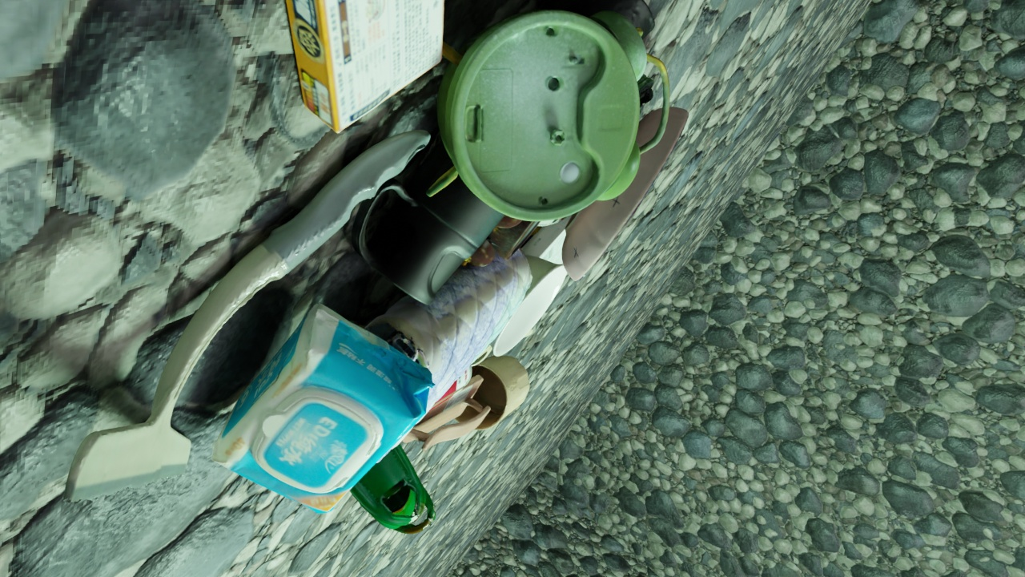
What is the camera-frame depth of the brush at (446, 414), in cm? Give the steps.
Edge pixels: (403, 443), (483, 378)
Physical size across the view ~ 11.7 cm
Size in pixels = sqrt((483 - 403)**2 + (443 - 378)**2) = 103 px
Focal length ~ 730 px
Depth = focal length * physical size / size in pixels = 730 * 11.7 / 103 = 82.9 cm
